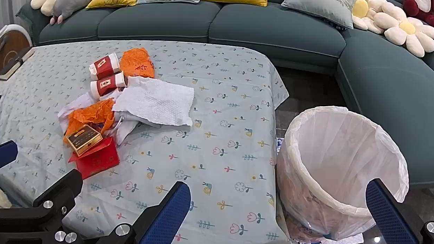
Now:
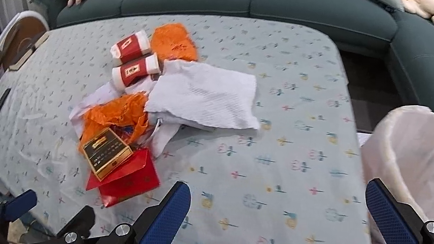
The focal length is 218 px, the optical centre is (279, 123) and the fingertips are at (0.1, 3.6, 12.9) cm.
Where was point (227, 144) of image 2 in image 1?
[168, 136]
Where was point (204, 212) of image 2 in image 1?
[147, 181]
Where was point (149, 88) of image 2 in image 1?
[116, 96]
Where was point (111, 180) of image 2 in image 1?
[86, 155]
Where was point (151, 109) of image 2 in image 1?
[116, 109]
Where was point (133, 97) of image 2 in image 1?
[105, 101]
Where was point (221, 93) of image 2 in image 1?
[166, 100]
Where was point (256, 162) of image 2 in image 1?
[187, 148]
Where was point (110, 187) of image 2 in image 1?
[86, 164]
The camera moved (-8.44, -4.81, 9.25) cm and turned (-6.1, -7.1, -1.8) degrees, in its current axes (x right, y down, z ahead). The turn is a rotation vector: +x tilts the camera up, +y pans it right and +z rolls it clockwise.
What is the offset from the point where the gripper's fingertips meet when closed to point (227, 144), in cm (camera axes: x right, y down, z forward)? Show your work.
Same point in image 1: (168, 136)
Lens distortion: large, but it mostly cancels out here
Without the rotation = (168, 136) rotated by (6.1, 7.1, 1.8) degrees = (200, 110)
Disparity in y = 110 - 144 = -34 px
Pixels from centre = 110 - 123 = -13 px
Depth = (focal length * move down - pixels from centre * move ahead) / disparity = (218 * (-4.81) - (-13) * 9.25) / (-34) = (-1048.58 - (-120.25)) / (-34) = -928.33 / (-34) = 27.3 cm
Right of the camera ≈ -6.8 cm
Down from the camera ≈ 2.8 cm
Offset = (right, down, depth) - fingertips = (-6.8, 2.8, 27.3) - (0.1, 3.6, 12.9) = (-6.9, -0.8, 14.4) cm
Is that point where the fingertips would close? no
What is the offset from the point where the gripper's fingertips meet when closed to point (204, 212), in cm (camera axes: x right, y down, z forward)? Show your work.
Same point in image 1: (147, 181)
Lens distortion: large, but it mostly cancels out here
Without the rotation = (147, 181) rotated by (6.1, 7.1, 1.8) degrees = (182, 151)
Disparity in y = 151 - 212 = -61 px
Pixels from centre = 151 - 123 = 28 px
Depth = (focal length * move down - pixels from centre * move ahead) / disparity = (218 * (-4.81) - 28 * 9.25) / (-61) = (-1048.58 - 259) / (-61) = -1307.58 / (-61) = 21.4 cm
Right of the camera ≈ -8.3 cm
Down from the camera ≈ 9.9 cm
Offset = (right, down, depth) - fingertips = (-8.3, 9.9, 21.4) - (0.1, 3.6, 12.9) = (-8.4, 6.3, 8.5) cm
Is that point where the fingertips would close? no
